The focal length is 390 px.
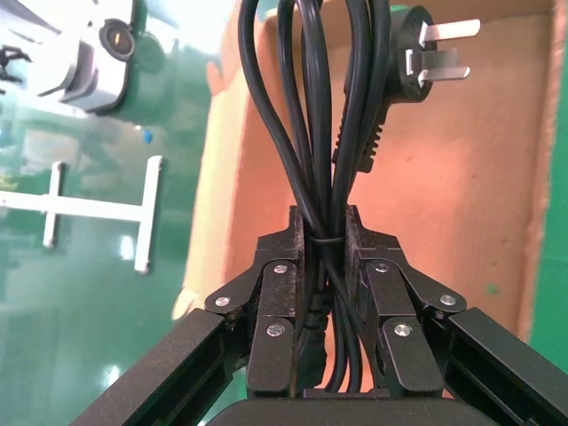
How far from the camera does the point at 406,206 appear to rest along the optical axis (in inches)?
10.68

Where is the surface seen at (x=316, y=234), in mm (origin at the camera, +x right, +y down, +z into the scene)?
(13, 9, 155)

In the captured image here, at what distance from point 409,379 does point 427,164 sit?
0.686 feet

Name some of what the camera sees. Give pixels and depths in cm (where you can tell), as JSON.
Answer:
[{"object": "box floor", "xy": [474, 177], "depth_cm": 24.4}, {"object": "coiled black data cable", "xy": [315, 116]}]

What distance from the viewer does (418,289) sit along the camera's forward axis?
11.3 cm

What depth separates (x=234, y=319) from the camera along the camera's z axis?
10.8cm

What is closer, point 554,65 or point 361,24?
point 361,24

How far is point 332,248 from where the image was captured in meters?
0.156

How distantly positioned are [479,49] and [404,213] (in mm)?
119

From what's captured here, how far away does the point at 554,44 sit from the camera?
0.217 metres

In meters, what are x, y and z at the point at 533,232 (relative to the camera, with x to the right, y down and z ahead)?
(0.145, 0.012, 0.216)

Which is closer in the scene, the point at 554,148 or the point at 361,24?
the point at 361,24

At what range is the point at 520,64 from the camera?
23.2 centimetres

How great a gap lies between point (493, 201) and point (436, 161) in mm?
46

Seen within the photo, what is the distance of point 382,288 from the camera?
0.367 feet

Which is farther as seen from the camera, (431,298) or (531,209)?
(531,209)

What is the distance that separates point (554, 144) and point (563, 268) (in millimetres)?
72

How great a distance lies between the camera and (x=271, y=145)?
1.018 feet
